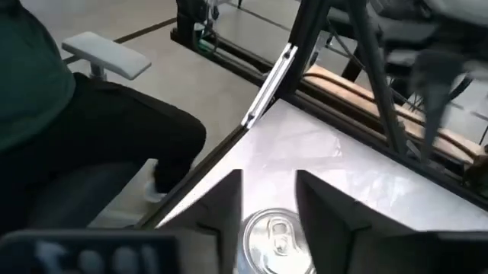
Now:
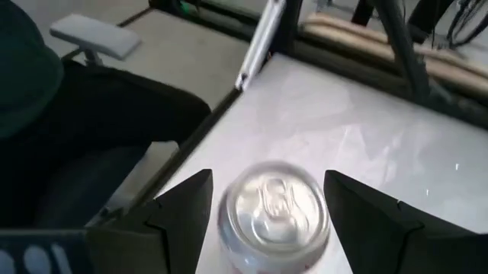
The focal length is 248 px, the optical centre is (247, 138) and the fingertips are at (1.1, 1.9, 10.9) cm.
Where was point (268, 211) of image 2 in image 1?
[273, 248]
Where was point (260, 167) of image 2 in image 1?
[267, 212]
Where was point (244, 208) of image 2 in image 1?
[255, 243]
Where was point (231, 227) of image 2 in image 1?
[245, 258]
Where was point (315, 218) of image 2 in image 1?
[308, 257]
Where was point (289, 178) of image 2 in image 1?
[290, 223]
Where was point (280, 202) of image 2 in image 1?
[283, 242]
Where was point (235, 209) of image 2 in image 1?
[248, 243]
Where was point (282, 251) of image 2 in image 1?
out of view
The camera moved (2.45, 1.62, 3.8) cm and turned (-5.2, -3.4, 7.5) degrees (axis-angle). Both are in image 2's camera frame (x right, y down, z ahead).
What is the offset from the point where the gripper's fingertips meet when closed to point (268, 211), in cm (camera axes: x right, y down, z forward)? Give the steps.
Match in image 1: (273, 248)
Lens distortion: small
With the camera's turn undone = (273, 248) rotated by (5.2, 3.4, -7.5) degrees = (299, 218)
Shift in x = 299 - 268 = 31 px
Pixels from centre = 299 - 247 = 52 px
Depth = (focal length * move right - pixels from centre * move ahead) / shift = (248 * 2.45 - 52 * 3.8) / 31 = (607.6 - 197.6) / 31 = 410 / 31 = 13.2 cm
Right of the camera = (x - centre x) * depth / focal length = (268 - 247) * 13.2 / 248 = 1.1 cm
Down from the camera = (y - centre y) * depth / focal length = (211 - 138) * 13.2 / 248 = 3.9 cm
Offset = (right, down, depth) - fingertips = (1.1, 3.9, 13.2) - (1.1, 1.9, 10.9) = (0.0, 2.0, 2.3) cm
Between the fingers? no
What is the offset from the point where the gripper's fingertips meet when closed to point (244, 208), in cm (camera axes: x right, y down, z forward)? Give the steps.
Match in image 1: (255, 243)
Lens distortion: small
With the camera's turn undone = (255, 243) rotated by (5.2, 3.4, -7.5) degrees = (281, 215)
Shift in x = 281 - 244 = 37 px
Pixels from centre = 281 - 247 = 34 px
Depth = (focal length * move right - pixels from centre * move ahead) / shift = (248 * 2.45 - 34 * 3.8) / 37 = (607.6 - 129.2) / 37 = 478.4 / 37 = 12.9 cm
Right of the camera = (x - centre x) * depth / focal length = (244 - 247) * 12.9 / 248 = -0.2 cm
Down from the camera = (y - centre y) * depth / focal length = (208 - 138) * 12.9 / 248 = 3.6 cm
Offset = (right, down, depth) - fingertips = (-0.2, 3.6, 12.9) - (1.1, 1.9, 10.9) = (-1.3, 1.7, 2.0) cm
Between the fingers? no
